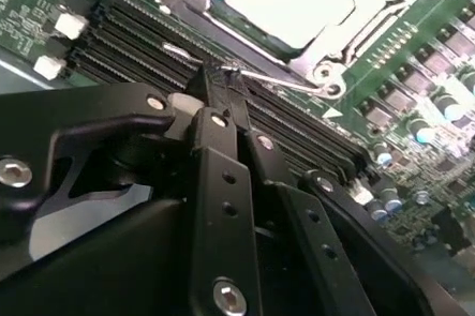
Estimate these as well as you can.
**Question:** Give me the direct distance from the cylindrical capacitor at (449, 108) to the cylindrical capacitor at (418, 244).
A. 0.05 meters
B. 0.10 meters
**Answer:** B

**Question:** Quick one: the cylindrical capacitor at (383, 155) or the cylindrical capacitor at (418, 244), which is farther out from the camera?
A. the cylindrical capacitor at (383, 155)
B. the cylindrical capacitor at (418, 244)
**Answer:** B

